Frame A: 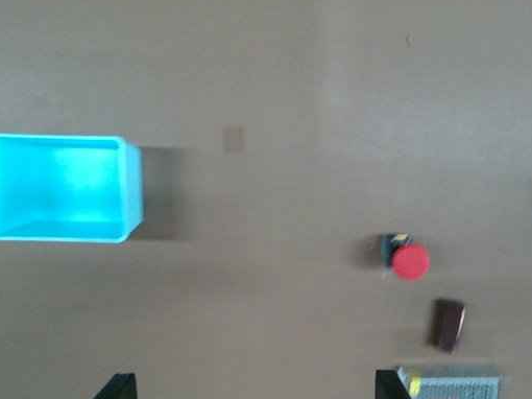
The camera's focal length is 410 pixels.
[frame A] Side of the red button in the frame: right.
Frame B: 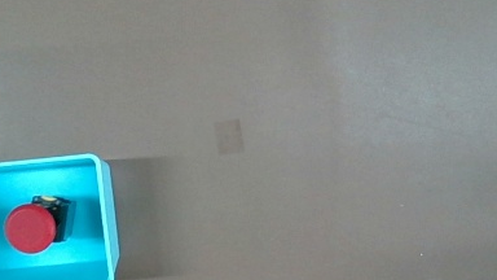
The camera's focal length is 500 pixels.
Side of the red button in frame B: left.
